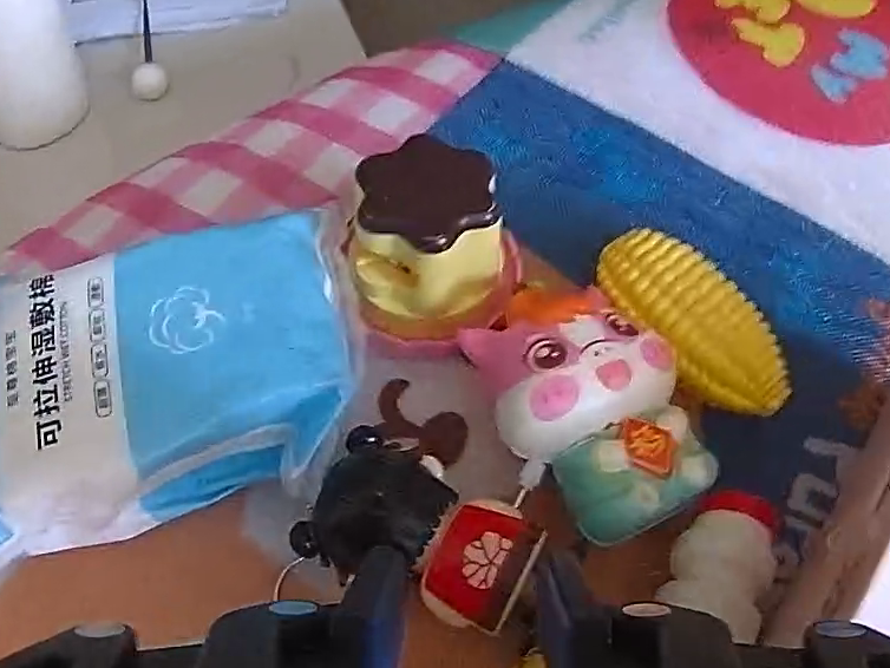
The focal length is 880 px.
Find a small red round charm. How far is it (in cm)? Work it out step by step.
Position in the image: (482, 562)
Edge pixels: (446, 622), (506, 504)
Span in the image = sqrt((506 - 446)^2 + (622 - 504)^2) = 132 px
Physical span: about 3.1 cm
Depth = focal length * physical span / span in the image = 880 * 3.1 / 132 = 20.7 cm
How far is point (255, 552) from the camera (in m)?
0.220
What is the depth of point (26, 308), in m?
0.203
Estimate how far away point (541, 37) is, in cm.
32.9
